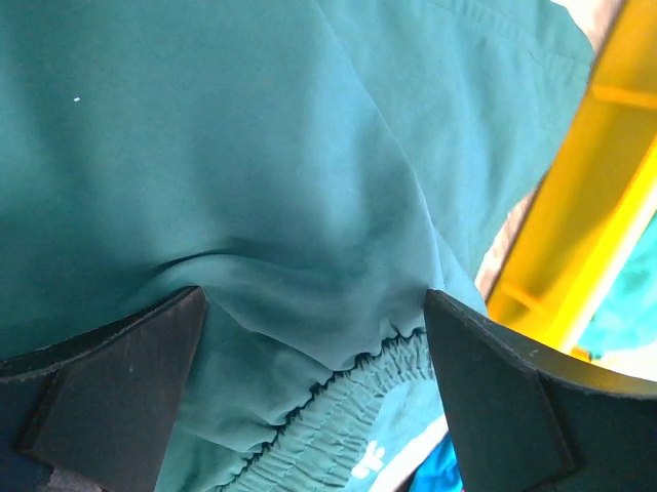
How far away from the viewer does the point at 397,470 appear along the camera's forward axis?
13.10 inches

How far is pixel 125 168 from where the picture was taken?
0.108m

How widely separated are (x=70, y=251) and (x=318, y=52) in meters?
0.093

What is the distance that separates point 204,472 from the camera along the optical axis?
159mm

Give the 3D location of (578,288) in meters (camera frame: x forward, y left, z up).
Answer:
(0.226, -0.143, -0.023)

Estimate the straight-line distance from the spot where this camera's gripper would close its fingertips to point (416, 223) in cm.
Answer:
5.0

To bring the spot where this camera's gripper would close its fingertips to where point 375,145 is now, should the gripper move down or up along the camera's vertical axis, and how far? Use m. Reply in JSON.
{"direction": "up", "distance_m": 0.056}

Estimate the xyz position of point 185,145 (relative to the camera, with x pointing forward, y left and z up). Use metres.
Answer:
(0.115, 0.041, 0.030)

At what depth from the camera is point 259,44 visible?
11.5 centimetres

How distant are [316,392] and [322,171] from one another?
92mm

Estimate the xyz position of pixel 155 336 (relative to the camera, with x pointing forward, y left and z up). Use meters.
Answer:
(0.111, 0.047, -0.024)

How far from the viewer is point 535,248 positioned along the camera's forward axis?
0.252 m

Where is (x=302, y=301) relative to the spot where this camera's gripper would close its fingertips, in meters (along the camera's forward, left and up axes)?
(0.001, 0.003, -0.002)

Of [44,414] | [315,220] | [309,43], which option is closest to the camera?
[44,414]

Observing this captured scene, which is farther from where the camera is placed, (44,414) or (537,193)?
(537,193)

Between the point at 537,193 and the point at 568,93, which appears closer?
the point at 568,93

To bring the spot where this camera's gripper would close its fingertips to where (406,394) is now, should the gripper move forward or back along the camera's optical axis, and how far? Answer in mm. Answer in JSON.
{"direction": "forward", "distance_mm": 69}

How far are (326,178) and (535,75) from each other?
0.129 meters

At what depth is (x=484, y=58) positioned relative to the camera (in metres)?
0.172

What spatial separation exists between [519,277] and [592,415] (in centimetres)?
22.6

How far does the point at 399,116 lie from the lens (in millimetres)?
159

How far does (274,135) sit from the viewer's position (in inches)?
4.94

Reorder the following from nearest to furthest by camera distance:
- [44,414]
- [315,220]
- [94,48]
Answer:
[44,414] < [94,48] < [315,220]

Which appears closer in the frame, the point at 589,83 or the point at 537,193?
the point at 589,83

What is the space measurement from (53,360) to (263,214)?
0.072 m

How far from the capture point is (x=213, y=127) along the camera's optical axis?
11.7 cm

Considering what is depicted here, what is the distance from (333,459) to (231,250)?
115mm
